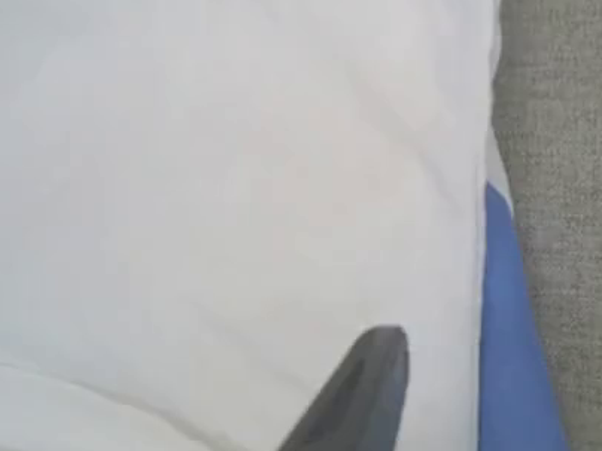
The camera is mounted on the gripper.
The camera is separated from point 483,106 by 0.14 m.
The vector from point 197,69 to point 565,293 has a length of 0.10 m.
Looking through the camera, point 556,331 is about 0.13 m away.
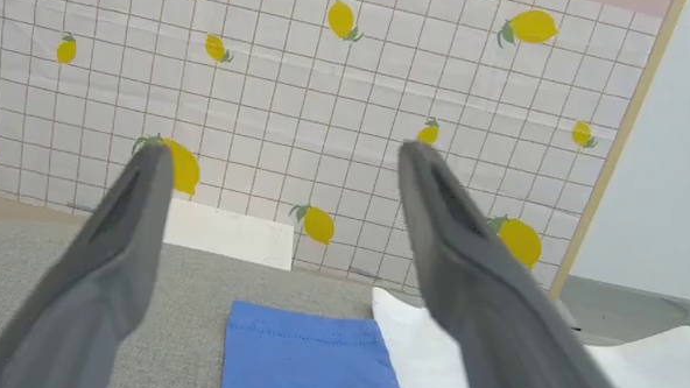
The camera is separated from point 668,117 by 1.16 m.
The vector from point 633,21 to point 546,267 has a length of 0.42 m.
Looking through the camera, point 188,265 is about 0.45 m away.
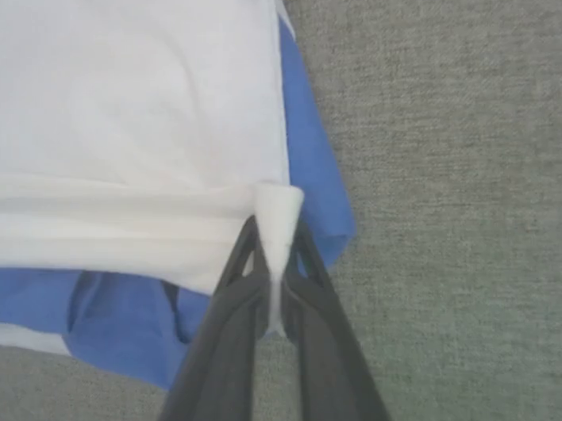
The camera is separated from point 400,208 by 0.12 m.
The vector from point 450,252 to point 400,208 has a length of 0.02 m.
Looking through the camera, point 173,260 is about 0.12 m away.
